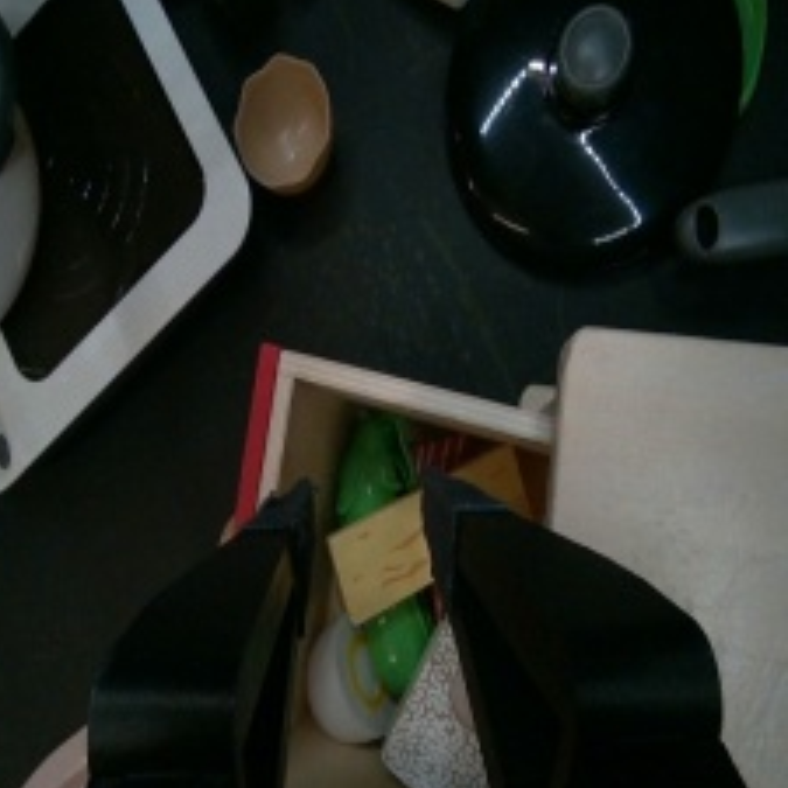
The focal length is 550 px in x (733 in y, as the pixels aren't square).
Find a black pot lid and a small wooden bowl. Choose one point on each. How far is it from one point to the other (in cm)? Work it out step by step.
Black pot lid: pixel (593, 131), depth ~ 21.9 cm
Small wooden bowl: pixel (288, 124), depth ~ 25.4 cm
Offset across the image ~ 12.7 cm
Depth offset = 25.4 - 21.9 = 3.5 cm
Total distance = sqrt(offset across the image**2 + depth offset**2) = sqrt(12.7**2 + 3.5**2) = 13.2 cm
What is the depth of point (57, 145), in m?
0.255
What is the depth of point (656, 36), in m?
0.219
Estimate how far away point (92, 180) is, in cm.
25.0
